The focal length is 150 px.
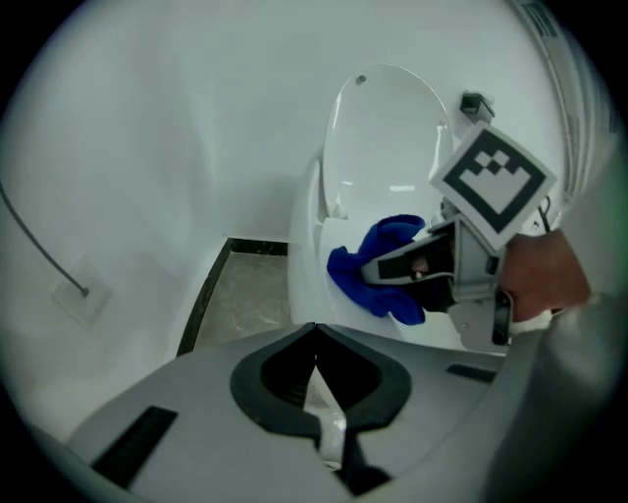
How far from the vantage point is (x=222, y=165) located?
49.8 cm

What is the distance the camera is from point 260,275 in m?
0.679

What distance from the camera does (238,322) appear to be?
1.632 ft

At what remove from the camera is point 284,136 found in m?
0.464

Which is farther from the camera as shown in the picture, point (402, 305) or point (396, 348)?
point (402, 305)

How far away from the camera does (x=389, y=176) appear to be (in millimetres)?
309

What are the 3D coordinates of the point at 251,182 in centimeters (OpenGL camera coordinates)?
(-26.0, 28.9, -55.7)

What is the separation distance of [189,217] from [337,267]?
54.5 centimetres

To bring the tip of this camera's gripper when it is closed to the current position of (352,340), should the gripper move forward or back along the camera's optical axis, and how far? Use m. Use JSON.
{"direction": "back", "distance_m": 0.032}

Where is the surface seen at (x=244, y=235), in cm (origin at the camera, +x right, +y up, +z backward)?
(-35.1, 8.3, -70.6)

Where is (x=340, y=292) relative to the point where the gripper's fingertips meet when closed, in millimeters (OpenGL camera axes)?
(24, 3, -68)

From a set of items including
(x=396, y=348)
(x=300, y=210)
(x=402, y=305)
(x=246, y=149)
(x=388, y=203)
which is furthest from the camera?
(x=246, y=149)

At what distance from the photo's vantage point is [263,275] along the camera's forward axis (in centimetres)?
68.1

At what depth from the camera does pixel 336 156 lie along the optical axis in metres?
0.269

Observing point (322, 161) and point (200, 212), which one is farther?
point (200, 212)

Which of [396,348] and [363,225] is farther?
[363,225]

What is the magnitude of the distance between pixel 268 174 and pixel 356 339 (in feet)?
2.064

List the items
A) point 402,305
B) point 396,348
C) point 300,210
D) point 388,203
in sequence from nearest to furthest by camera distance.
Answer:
point 396,348 → point 402,305 → point 300,210 → point 388,203

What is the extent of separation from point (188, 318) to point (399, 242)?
62.2 cm

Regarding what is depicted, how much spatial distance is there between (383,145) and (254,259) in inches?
28.37

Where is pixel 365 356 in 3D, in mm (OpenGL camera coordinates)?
(25, -51, -62)

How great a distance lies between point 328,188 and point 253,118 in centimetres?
44.5

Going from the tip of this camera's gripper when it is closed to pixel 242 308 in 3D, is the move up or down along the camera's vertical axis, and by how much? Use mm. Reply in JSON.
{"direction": "down", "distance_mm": 178}

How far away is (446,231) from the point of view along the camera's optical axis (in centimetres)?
8.7

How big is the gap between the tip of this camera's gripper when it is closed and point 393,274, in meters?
0.076

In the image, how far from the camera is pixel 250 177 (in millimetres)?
545

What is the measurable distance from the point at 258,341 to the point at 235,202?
2.207ft
